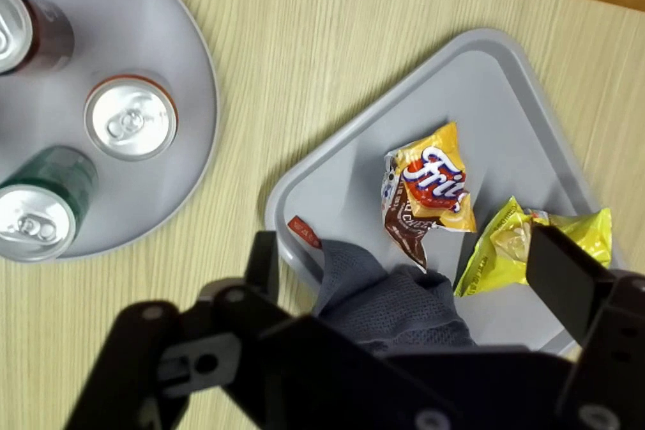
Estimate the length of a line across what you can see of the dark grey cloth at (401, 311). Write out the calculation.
Actual size ≈ 16.4 cm
Edge pixels: (321, 284), (469, 334)
Size in pixels = √((469 - 321)² + (334 - 284)²) = 156 px
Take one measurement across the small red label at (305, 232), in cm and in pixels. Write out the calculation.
Actual size ≈ 4.2 cm
Edge pixels: (290, 219), (321, 245)
Size in pixels = √((321 - 290)² + (245 - 219)²) = 40 px
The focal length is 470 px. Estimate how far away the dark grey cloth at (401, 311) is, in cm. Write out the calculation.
Distance = focal length × actual size / size in pixels = 470 × 16.4 / 156 = 49.4 cm
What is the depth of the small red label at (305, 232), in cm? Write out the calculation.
Distance = focal length × actual size / size in pixels = 470 × 4.2 / 40 = 49.4 cm
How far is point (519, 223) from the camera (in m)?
0.487
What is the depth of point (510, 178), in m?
0.505
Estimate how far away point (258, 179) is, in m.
0.437
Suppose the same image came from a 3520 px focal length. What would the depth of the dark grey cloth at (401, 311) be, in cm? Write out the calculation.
Distance = focal length × actual size / size in pixels = 3520 × 16.4 / 156 = 370.1 cm
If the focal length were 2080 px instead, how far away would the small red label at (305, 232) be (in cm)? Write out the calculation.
Distance = focal length × actual size / size in pixels = 2080 × 4.2 / 40 = 218.4 cm
